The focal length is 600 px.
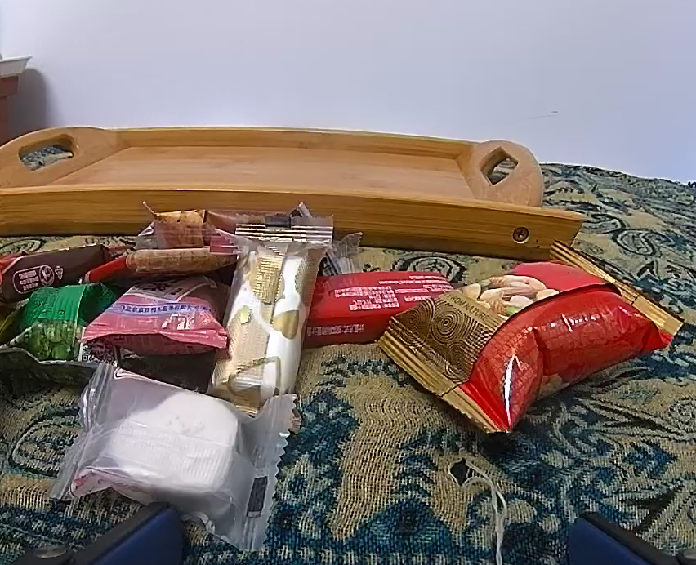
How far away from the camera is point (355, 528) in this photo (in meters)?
0.146

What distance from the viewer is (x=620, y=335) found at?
18.6 centimetres

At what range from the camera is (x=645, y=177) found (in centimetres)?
68.2

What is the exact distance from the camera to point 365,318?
0.702 ft

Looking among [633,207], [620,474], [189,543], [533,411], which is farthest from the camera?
[633,207]

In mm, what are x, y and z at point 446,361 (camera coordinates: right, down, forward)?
(31, 24, 187)

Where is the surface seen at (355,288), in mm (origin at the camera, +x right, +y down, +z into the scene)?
(3, 2, 221)

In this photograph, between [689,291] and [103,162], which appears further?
[103,162]

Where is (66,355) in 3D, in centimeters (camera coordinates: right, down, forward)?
(-9.0, 2.1, 17.9)

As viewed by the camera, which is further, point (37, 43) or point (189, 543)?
point (37, 43)

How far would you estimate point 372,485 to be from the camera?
158mm

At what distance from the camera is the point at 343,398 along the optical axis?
18.7 cm

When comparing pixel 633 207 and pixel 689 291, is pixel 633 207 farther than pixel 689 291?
Yes

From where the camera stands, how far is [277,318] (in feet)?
0.623

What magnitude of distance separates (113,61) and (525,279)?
0.719 m

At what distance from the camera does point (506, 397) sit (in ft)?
0.542

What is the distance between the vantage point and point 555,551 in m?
0.141

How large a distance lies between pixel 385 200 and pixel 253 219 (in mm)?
95

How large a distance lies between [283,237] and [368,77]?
568 millimetres

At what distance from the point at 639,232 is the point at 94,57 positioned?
695 mm

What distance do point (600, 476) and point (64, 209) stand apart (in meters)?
0.289

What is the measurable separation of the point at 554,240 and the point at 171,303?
194 mm

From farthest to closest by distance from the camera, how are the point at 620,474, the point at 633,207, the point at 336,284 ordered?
the point at 633,207
the point at 336,284
the point at 620,474
